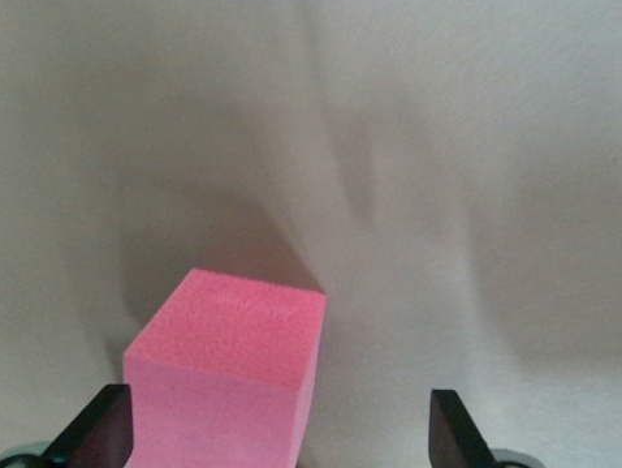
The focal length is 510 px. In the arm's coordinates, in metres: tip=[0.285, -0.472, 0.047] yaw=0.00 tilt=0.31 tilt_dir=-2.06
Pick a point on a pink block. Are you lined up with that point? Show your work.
Pink block: at (228, 391)
Where the gripper would land: (282, 414)
Gap right in the picture: about -0.018 m
Gap up in the picture: about 0.008 m
Picture right, in the arm's axes = (cos(yaw), sin(yaw)) = (cos(0.00), sin(0.00)) = (1.000, 0.000)
Picture up, in the arm's axes = (-sin(yaw), cos(yaw)) = (0.000, 1.000)
Move = gap right * picture right + gap up * picture up = -0.018 * (1.000, 0.000) + 0.008 * (0.000, 1.000) = (-0.018, 0.008) m
Goal = tip + move = (0.285, -0.472) + (-0.018, 0.008) = (0.267, -0.464) m
Length of the move = sqrt((-0.018)^2 + 0.008^2) = 0.01970 m
Lined up (within 0.02 m)? 0.01970 < 0.02, so yes
